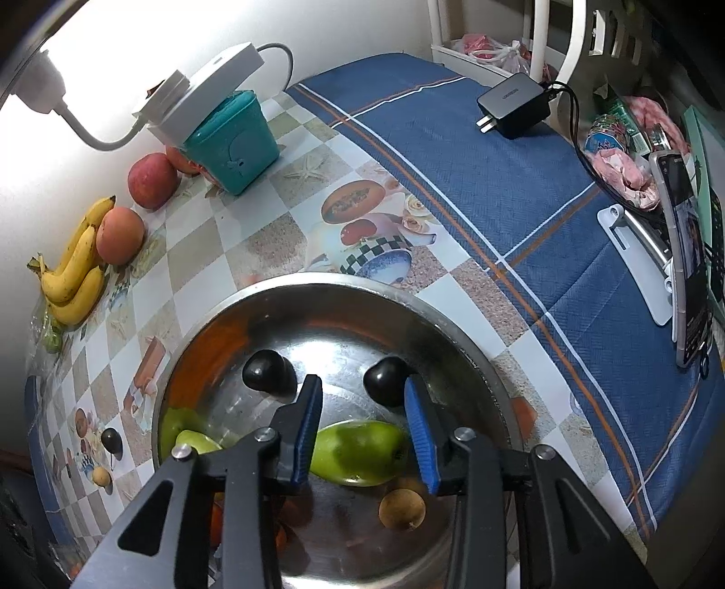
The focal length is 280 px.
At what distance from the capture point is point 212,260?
0.219 metres

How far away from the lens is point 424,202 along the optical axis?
0.197 meters

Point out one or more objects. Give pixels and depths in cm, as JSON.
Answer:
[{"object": "small brown fruit", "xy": [401, 510], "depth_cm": 11.6}, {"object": "charger", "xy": [517, 107], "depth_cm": 17.1}, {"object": "dark plum", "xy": [385, 379], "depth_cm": 14.2}, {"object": "green fruit", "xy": [358, 451], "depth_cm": 11.9}, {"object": "steel bowl", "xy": [423, 336], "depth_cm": 14.3}]

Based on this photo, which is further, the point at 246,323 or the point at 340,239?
the point at 340,239

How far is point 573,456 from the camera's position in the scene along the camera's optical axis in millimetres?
119

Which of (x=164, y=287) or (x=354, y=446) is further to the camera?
(x=164, y=287)

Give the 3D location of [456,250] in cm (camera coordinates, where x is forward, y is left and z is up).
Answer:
(17.9, -6.6, 4.2)

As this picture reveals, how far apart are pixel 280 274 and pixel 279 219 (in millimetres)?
54

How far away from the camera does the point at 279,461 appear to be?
69 mm

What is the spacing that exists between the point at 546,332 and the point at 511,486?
0.395 feet

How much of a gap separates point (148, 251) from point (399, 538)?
36.9 cm

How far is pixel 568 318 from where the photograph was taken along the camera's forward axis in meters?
0.149

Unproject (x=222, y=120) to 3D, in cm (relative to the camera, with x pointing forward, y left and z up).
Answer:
(17.0, 11.6, 15.9)

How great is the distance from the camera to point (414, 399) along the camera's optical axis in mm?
101

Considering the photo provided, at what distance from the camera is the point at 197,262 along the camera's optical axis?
0.223 metres

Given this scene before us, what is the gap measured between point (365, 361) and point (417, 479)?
8.0 centimetres

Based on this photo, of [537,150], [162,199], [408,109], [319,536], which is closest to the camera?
[319,536]

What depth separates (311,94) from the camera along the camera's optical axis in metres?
0.291
